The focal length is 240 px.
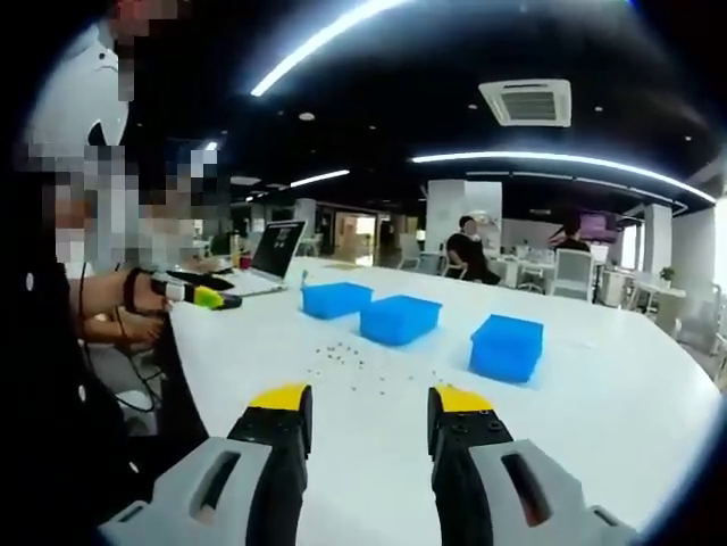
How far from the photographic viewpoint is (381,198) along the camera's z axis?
187.78 inches

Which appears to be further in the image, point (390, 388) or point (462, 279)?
point (462, 279)

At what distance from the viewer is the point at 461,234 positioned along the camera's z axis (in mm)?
2766

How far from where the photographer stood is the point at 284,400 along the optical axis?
8.9 centimetres

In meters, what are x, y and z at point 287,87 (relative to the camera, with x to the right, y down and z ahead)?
(-0.930, -2.141, 2.001)

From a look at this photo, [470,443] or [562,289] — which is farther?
[562,289]

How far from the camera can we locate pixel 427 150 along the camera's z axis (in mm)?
3633

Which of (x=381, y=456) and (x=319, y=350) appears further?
(x=319, y=350)

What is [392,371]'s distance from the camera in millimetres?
341

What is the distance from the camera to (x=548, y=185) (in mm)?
3673

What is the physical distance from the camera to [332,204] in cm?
476.4

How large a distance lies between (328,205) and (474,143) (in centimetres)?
304.0

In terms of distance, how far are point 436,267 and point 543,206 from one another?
9.265 feet

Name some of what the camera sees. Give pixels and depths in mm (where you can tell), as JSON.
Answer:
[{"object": "table", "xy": [591, 375]}, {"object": "resistors", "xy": [342, 361], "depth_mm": 366}]

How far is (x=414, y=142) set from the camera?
134.07 inches

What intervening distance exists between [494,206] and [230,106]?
173.23 inches

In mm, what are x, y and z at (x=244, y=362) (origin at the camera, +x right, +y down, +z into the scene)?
(-195, 137, 322)

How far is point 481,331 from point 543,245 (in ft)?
16.040
